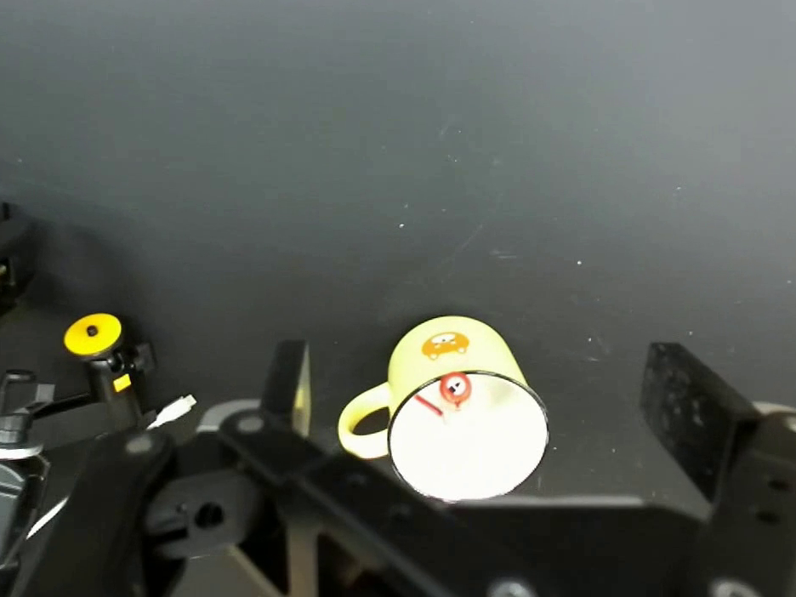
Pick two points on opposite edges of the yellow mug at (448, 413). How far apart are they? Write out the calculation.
True size: about 10.9 cm
Opposite edges: (389, 364), (525, 477)
Size in the image = sqrt((525 - 389)^2 + (477 - 364)^2) = 177 px
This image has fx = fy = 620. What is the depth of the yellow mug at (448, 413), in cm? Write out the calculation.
Depth = focal length * true size / size in the image = 620 * 10.9 / 177 = 38.2 cm
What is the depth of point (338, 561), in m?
0.098
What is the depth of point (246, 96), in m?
0.367
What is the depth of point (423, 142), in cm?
37.9
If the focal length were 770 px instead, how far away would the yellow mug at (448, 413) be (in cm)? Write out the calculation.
Depth = focal length * true size / size in the image = 770 * 10.9 / 177 = 47.4 cm
